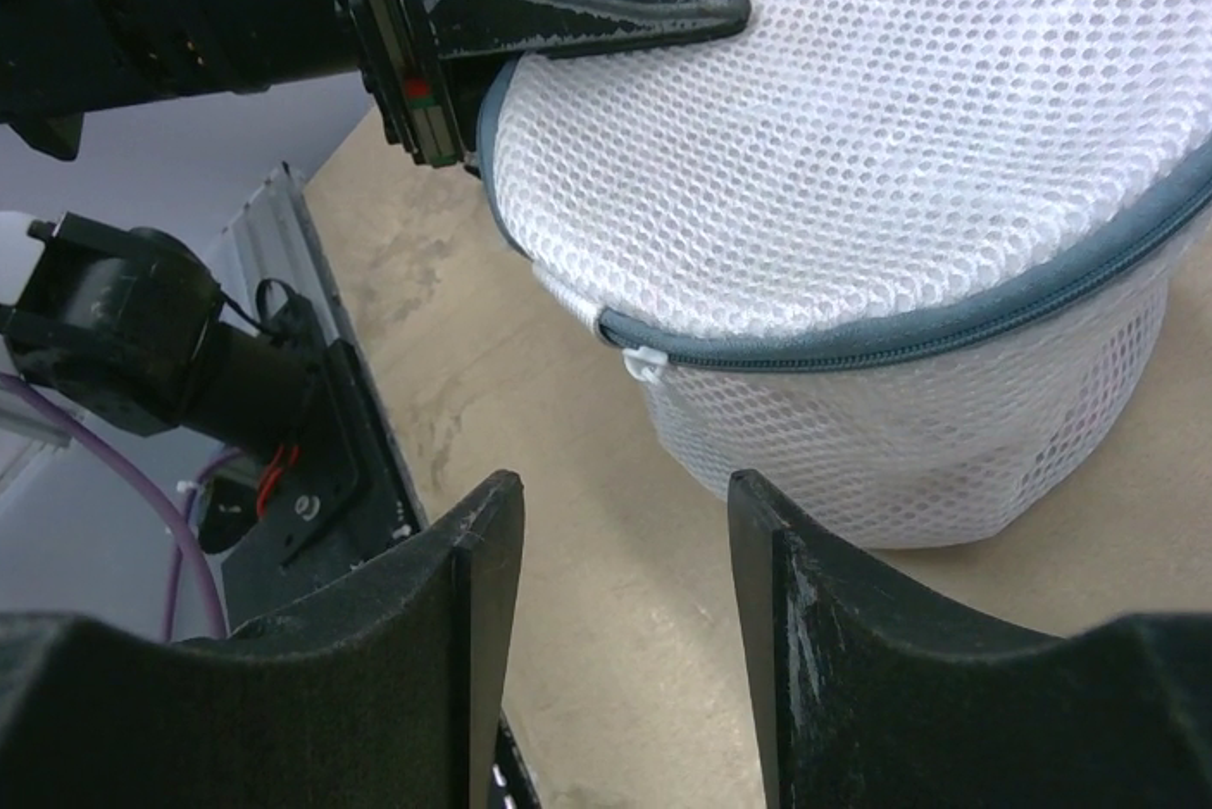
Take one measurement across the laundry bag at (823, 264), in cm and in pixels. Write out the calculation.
Real size ≈ 12.0 cm
Edges: (531, 264), (1176, 264)
Apparent size = 1176 - 531 = 645 px
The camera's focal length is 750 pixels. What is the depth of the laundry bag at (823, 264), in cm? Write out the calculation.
Depth = focal length · real size / apparent size = 750 · 12.0 / 645 = 14.0 cm
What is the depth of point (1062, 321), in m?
0.127
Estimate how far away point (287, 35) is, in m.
0.192
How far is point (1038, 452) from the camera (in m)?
0.179
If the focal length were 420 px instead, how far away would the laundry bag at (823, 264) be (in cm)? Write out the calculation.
Depth = focal length · real size / apparent size = 420 · 12.0 / 645 = 7.8 cm
